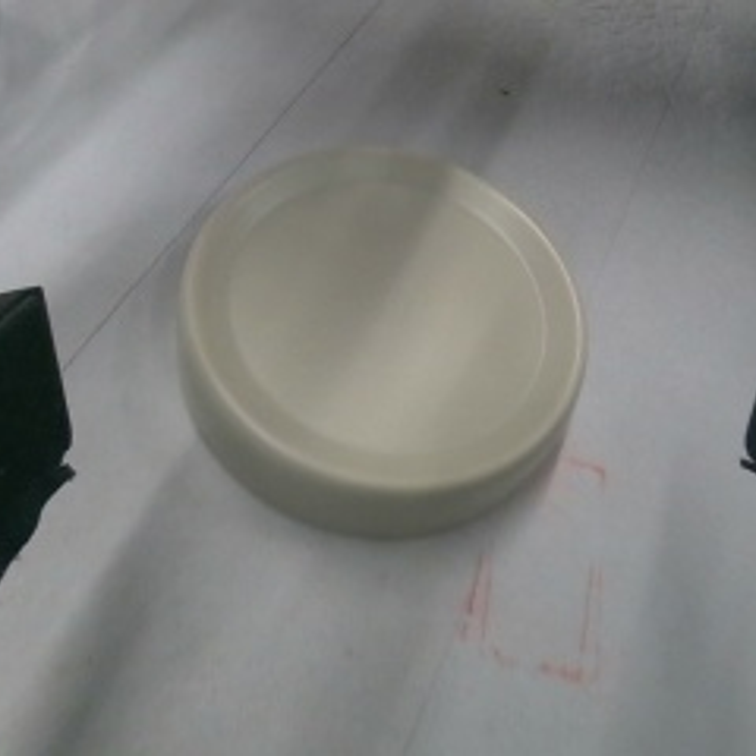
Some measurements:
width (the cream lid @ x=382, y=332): 8 cm.
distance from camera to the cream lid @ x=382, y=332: 13 cm.
